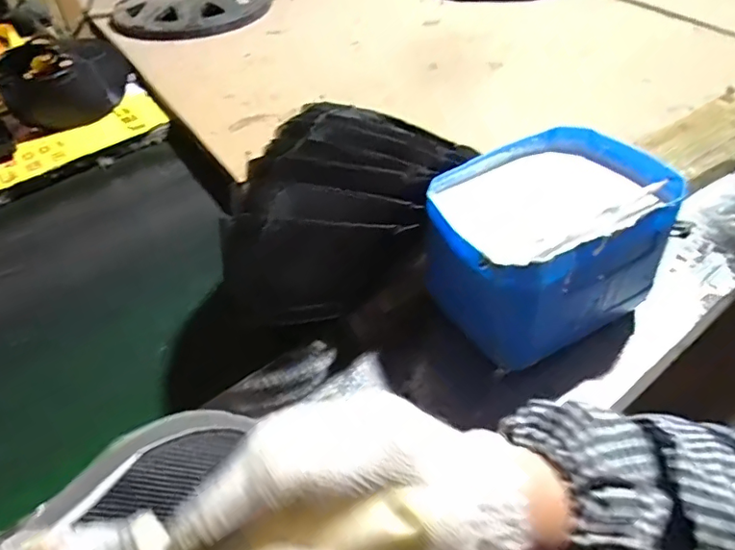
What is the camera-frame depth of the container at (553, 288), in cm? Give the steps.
Opposite edges: (427, 195), (687, 195)
Actual size parallel to the image plane ≈ 22.8 cm
Size in pixels = 687 − 427 = 260 px
Focal length ≈ 540 px
Distance from the camera = focal length × actual size / size in pixels = 540 × 22.8 / 260 = 47.4 cm
